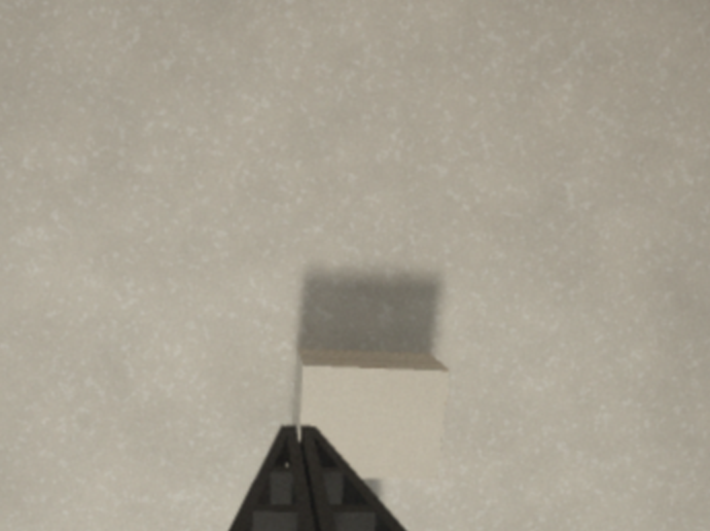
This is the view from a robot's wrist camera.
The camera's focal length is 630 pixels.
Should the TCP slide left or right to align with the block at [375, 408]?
right
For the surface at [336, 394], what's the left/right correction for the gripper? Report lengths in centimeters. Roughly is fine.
2 right
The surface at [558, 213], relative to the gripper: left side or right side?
right
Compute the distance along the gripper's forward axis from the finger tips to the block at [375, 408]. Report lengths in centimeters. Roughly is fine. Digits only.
9
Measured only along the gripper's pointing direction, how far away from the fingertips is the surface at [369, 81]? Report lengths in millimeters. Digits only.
124
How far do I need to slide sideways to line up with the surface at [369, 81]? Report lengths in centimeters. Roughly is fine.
3 right
